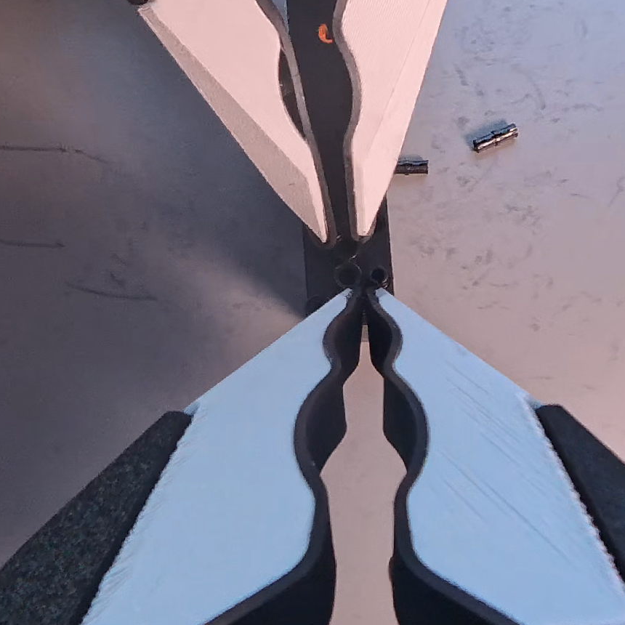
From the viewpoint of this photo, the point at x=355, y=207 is 14.4 cm away.
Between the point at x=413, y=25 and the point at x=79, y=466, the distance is 18.8 cm.
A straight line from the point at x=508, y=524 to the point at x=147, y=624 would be 4.5 cm long.
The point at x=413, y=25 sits 12.2 cm from the camera.
